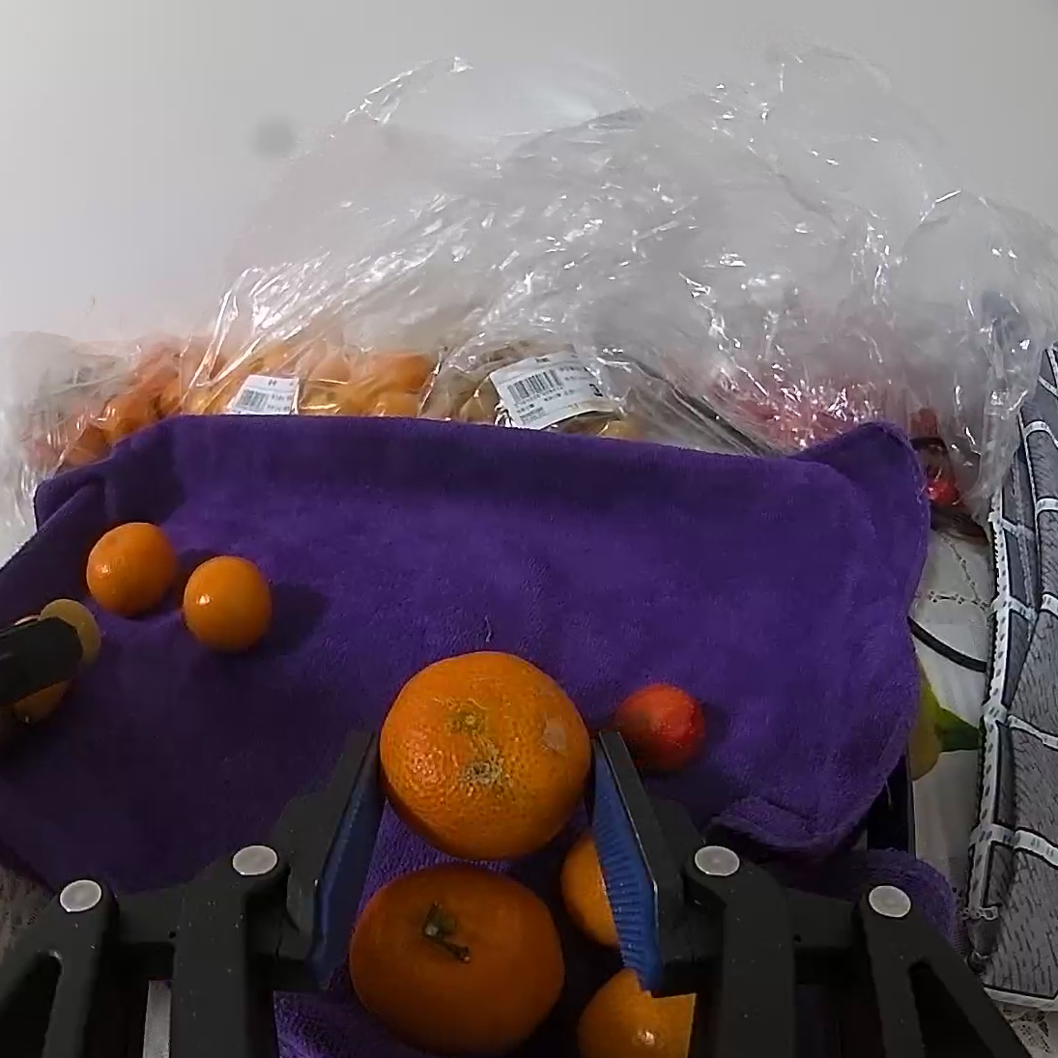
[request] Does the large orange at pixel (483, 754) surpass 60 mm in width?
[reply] no
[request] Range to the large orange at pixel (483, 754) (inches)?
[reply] It's 3.9 in away.
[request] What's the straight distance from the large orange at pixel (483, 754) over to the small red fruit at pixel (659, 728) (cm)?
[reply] Around 6.1 cm, point to point.
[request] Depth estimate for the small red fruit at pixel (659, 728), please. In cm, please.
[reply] Roughly 14.2 cm.
